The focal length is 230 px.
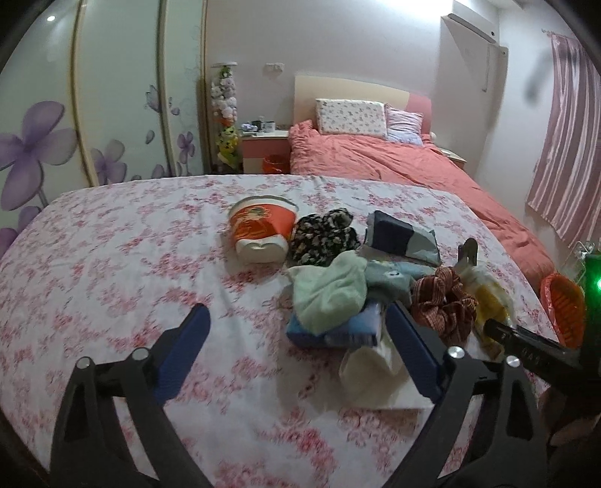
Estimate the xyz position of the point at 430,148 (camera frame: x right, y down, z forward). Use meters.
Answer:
(1.284, -0.953, 1.871)

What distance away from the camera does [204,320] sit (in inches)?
3.91

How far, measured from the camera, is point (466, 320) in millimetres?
167

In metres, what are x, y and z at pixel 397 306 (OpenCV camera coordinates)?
(0.046, 0.029, 0.100)

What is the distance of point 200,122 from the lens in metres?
1.82

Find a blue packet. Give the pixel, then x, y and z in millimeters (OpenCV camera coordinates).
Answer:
[338, 331], at (28, 62, 157)

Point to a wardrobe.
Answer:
(94, 112)

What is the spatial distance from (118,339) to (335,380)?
208 millimetres

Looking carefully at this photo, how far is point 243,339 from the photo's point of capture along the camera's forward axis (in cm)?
18.6

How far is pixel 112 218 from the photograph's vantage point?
0.32 meters

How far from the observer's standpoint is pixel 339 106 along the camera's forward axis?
1804 millimetres

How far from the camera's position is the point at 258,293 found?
22.8 cm

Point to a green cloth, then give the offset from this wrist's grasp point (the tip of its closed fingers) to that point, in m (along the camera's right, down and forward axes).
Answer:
[329, 292], offset (0.021, -0.002, 0.026)

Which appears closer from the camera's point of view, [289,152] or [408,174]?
[408,174]

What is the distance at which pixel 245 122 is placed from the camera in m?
2.02

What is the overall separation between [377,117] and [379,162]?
30.94 inches

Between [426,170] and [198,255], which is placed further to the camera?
[426,170]

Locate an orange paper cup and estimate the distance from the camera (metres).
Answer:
(260,231), 0.257 metres

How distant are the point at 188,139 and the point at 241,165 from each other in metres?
0.61

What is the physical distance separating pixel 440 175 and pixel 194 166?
6.546ft

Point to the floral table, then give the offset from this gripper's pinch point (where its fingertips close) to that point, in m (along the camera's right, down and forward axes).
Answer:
(112, 262), offset (-0.258, -0.011, 0.108)

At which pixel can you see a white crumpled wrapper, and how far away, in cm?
(375, 372), 14.5 cm

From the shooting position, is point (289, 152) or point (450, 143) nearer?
point (289, 152)
